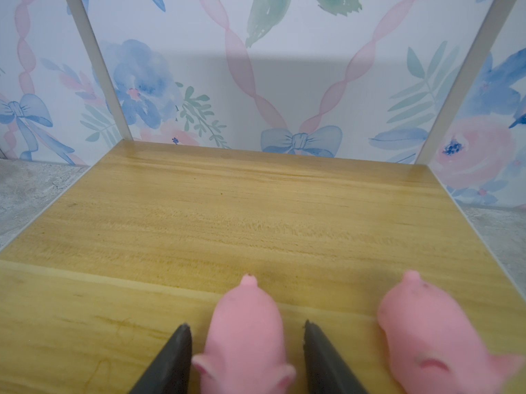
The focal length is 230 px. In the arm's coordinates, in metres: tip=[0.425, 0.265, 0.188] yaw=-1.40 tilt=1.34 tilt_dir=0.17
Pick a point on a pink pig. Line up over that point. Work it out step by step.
Pink pig: pixel (248, 374)
Spot straight below the gripper: (244, 337)
Offset right in the picture ≈ 0.001 m
Offset up in the picture ≈ -0.015 m
Picture right, in the arm's axes = (cos(yaw), sin(yaw)) = (cos(-1.40), sin(-1.40)) = (0.170, -0.985)
Picture up, in the arm's axes = (-sin(yaw), cos(yaw)) = (0.985, 0.170)
Move = offset right × picture right + offset up × picture up = 0.001 × (0.170, -0.985) + (-0.015) × (0.985, 0.170) = (-0.015, -0.004) m
Target = tip + move = (0.425, 0.265) + (-0.015, -0.004) = (0.410, 0.261) m
Length of the move = √((-0.015)² + (-0.004)²) = 0.016 m
Lined up before moving (within 0.02 m)? 0.016 < 0.02, so yes
